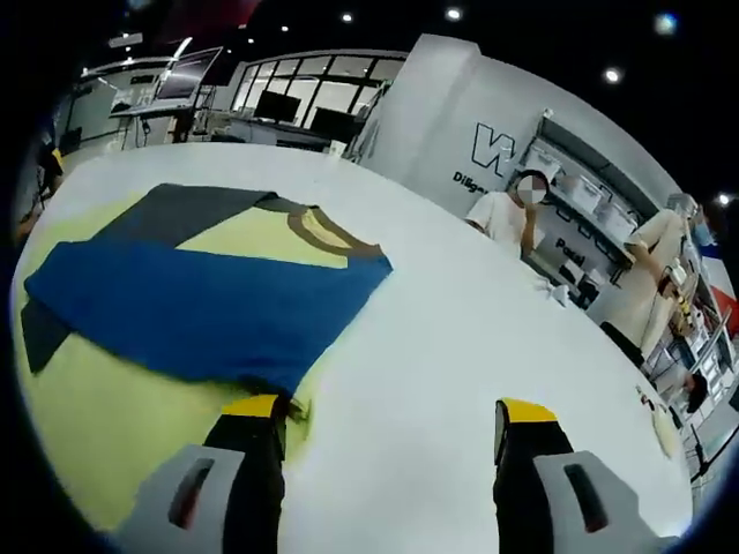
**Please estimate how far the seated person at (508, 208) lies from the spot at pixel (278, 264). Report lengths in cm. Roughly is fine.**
149 centimeters

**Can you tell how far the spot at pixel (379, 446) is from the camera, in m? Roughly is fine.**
0.12 meters

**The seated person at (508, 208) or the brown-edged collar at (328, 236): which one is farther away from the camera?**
The seated person

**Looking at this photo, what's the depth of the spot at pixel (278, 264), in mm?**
213 millimeters

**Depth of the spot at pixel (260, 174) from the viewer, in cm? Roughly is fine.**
42 centimeters

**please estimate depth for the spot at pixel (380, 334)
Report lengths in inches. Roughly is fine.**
8 inches

